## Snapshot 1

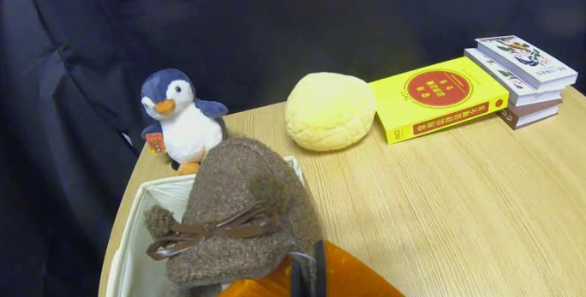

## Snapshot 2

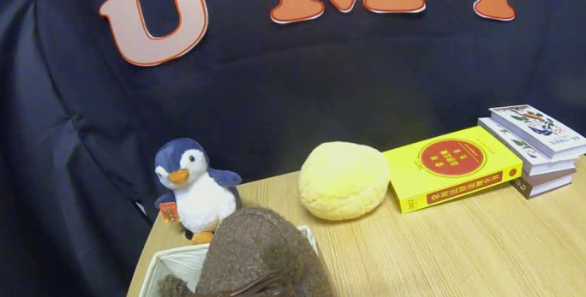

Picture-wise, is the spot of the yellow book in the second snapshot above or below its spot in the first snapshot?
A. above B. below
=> B
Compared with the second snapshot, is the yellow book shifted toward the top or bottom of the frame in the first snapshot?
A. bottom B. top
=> B
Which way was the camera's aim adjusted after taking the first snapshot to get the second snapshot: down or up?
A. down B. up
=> B
